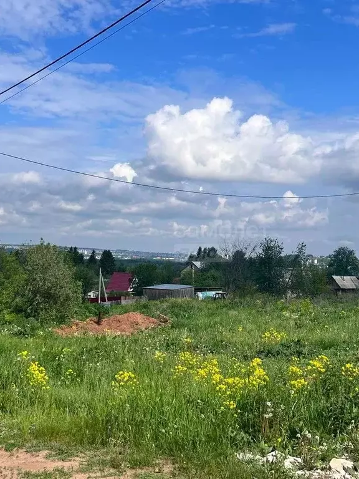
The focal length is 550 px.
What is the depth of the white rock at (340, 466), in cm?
464.1
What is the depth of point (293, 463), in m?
4.699
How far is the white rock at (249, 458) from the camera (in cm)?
478.1
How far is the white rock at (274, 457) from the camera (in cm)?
474.6
